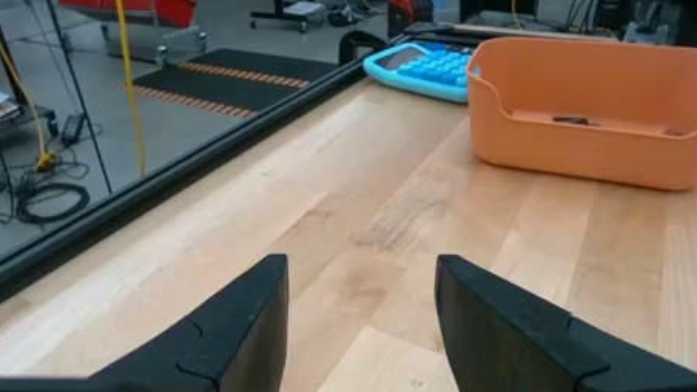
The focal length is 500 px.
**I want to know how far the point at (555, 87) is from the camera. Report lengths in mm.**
Estimated at 496 mm.

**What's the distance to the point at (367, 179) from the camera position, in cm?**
The point at (367, 179) sits about 43.2 cm away.

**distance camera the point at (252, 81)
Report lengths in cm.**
The depth is 310.1 cm.

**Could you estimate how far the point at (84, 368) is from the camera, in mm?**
About 264 mm from the camera.

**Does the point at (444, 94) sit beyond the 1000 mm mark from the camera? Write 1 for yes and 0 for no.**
0

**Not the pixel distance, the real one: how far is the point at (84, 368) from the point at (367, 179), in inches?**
Just about 10.0 in.

